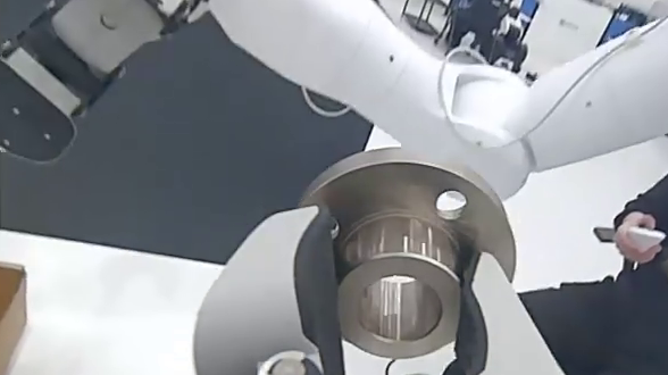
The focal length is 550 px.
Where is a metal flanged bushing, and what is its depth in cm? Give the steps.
Location: (412, 222)
Opposite edges: (386, 149), (445, 343)
Apparent size = √((445 − 386)² + (343 − 149)²) = 203 px
Actual size ≈ 4.9 cm
Distance from the camera = focal length × actual size / apparent size = 550 × 4.9 / 203 = 13.3 cm
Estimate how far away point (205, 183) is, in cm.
121.5
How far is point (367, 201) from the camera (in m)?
0.130
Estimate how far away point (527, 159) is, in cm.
51.3
